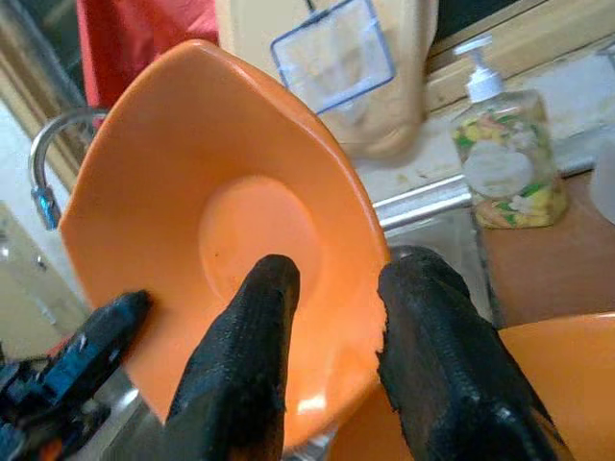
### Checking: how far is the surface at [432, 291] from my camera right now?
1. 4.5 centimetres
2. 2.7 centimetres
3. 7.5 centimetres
3.

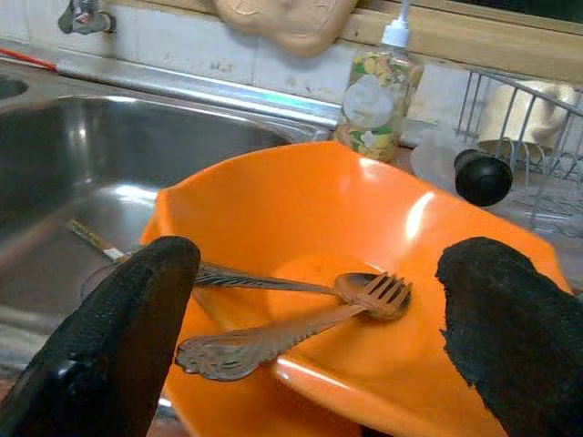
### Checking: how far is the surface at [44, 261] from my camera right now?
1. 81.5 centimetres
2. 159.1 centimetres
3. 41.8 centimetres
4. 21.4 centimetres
3.

